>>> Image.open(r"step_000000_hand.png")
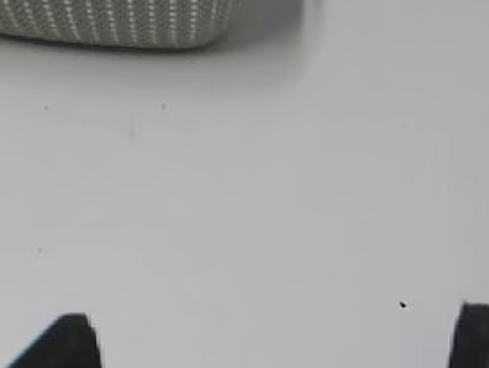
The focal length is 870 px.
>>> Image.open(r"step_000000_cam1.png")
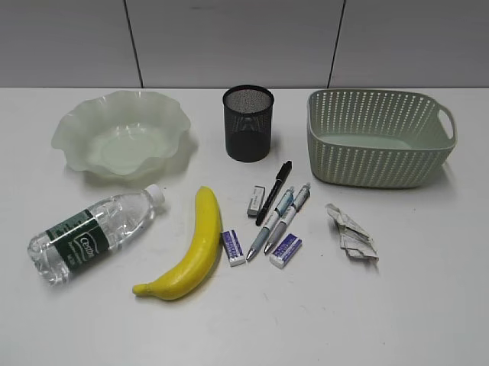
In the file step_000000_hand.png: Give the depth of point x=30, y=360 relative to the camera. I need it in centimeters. 10.3 centimeters
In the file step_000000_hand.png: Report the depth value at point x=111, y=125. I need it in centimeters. 45.4 centimeters
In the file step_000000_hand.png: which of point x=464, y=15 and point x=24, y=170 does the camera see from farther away point x=464, y=15
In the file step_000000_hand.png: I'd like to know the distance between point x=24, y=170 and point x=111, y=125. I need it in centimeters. 5.0 centimeters
